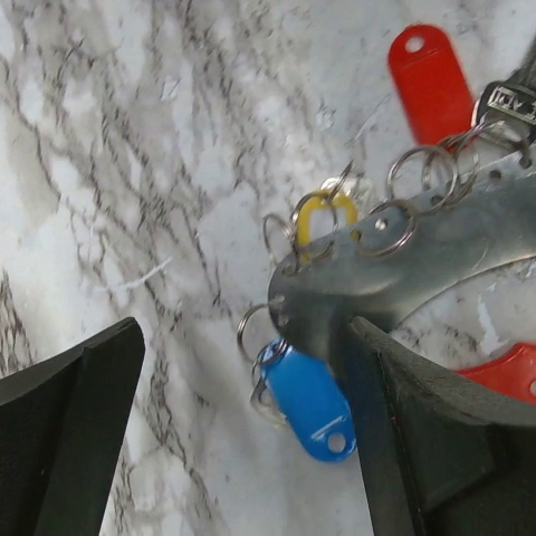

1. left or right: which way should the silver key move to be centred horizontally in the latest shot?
left
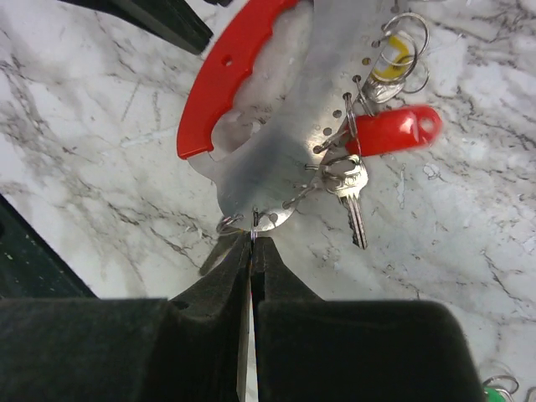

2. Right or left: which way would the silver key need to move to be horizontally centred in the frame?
left
